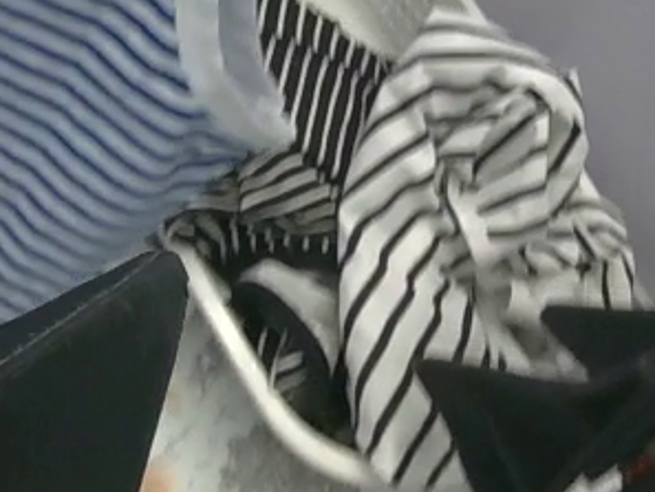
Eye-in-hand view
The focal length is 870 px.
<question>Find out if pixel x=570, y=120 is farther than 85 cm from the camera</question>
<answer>no</answer>
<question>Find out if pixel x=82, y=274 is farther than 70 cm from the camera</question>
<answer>no</answer>
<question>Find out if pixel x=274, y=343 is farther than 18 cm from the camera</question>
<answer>yes</answer>
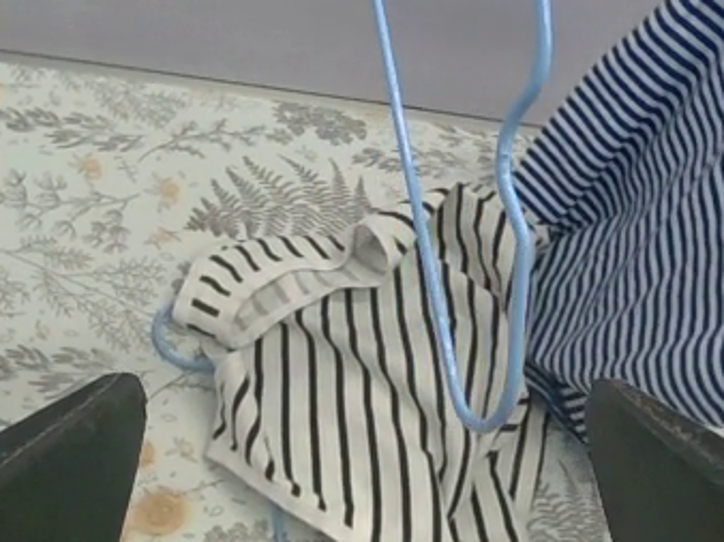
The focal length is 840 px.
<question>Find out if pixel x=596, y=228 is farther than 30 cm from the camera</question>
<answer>yes</answer>
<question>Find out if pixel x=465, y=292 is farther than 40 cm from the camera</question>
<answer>yes</answer>
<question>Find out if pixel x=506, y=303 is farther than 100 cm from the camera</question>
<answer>no</answer>
